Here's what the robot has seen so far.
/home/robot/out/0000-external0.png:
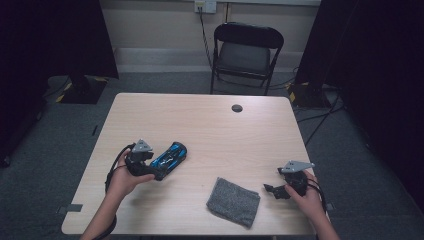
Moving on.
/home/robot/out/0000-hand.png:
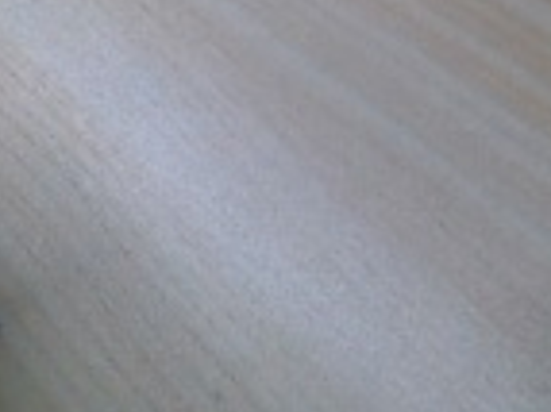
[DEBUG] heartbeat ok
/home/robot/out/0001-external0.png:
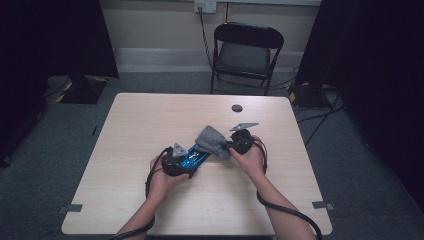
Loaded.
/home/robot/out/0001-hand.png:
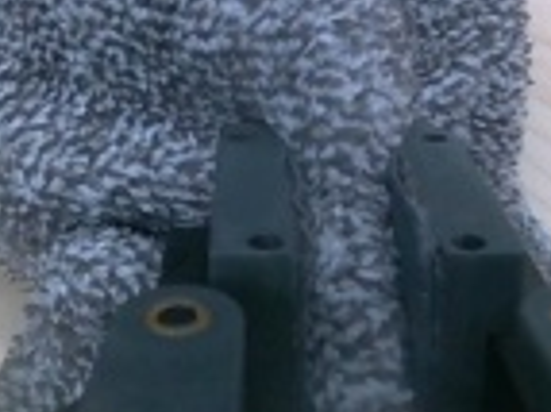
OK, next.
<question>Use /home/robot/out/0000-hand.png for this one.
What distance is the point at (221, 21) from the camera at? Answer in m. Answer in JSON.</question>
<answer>{"estimate_m": 0.121}</answer>
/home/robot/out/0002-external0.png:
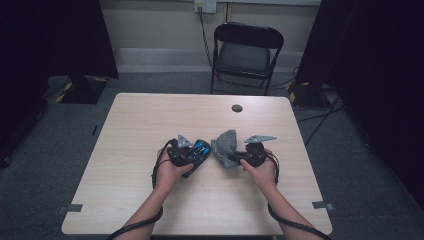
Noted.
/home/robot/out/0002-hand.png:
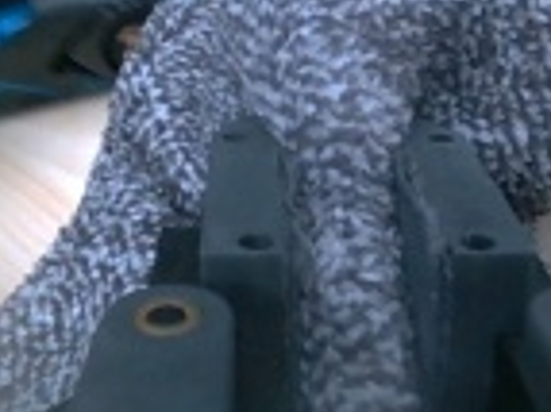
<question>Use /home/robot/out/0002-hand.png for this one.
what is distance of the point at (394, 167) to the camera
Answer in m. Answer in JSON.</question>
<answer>{"estimate_m": 0.092}</answer>
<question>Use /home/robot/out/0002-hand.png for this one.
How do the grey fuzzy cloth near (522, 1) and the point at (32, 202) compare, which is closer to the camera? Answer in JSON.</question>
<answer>{"estimate": "grey fuzzy cloth near (522, 1)"}</answer>
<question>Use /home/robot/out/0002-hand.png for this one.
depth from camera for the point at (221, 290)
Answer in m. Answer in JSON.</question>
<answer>{"estimate_m": 0.075}</answer>
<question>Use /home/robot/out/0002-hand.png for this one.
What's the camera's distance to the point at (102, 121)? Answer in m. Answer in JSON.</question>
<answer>{"estimate_m": 0.187}</answer>
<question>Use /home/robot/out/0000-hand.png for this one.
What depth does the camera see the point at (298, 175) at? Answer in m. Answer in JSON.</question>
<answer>{"estimate_m": 0.111}</answer>
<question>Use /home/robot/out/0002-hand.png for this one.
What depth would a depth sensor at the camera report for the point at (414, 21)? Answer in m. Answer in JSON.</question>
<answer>{"estimate_m": 0.098}</answer>
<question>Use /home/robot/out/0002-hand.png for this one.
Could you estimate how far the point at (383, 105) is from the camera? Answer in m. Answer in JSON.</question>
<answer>{"estimate_m": 0.096}</answer>
